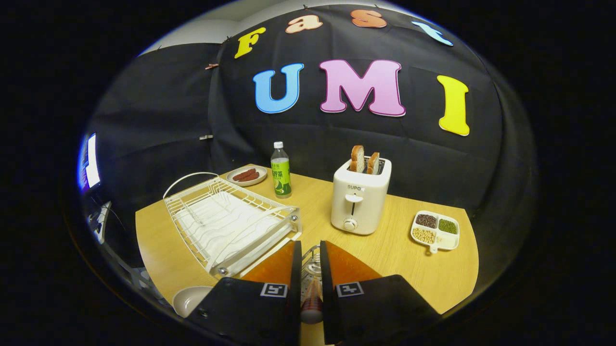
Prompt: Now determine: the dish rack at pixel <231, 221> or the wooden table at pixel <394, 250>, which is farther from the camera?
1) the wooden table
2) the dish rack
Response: 2

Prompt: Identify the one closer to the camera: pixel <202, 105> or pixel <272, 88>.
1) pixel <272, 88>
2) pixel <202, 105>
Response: 1

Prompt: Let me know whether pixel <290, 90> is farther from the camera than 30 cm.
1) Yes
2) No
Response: 1

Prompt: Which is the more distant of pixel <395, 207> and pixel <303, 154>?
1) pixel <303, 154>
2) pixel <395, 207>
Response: 1

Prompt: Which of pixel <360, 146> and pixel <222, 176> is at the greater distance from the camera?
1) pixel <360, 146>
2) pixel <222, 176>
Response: 2

